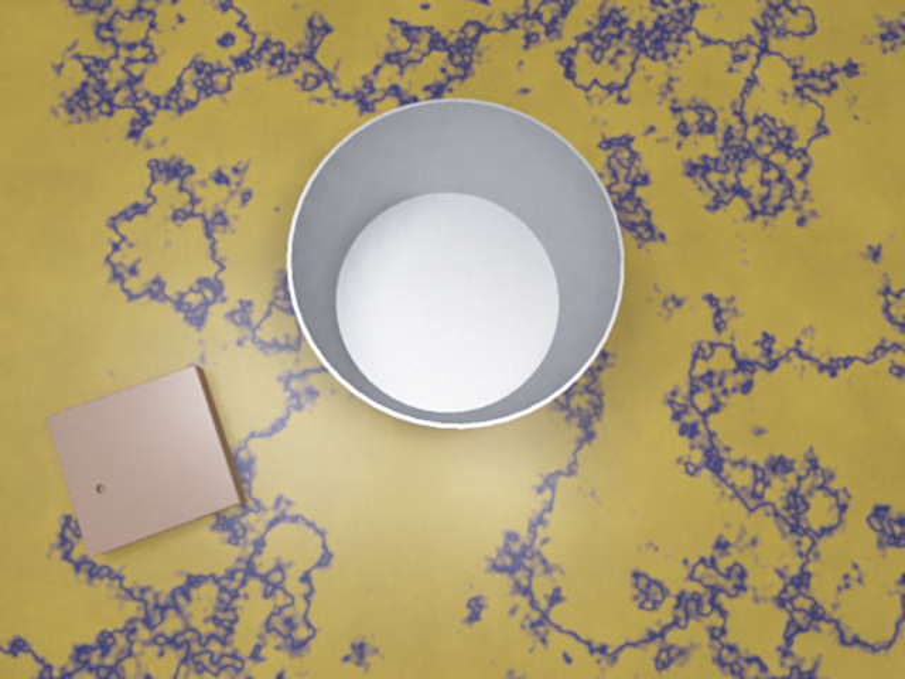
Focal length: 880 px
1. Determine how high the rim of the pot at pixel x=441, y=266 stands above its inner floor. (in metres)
0.097
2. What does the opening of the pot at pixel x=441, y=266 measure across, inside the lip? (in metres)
0.147
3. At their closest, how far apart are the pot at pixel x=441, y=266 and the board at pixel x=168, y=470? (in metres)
0.073
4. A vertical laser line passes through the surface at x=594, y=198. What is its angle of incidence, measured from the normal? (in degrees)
86
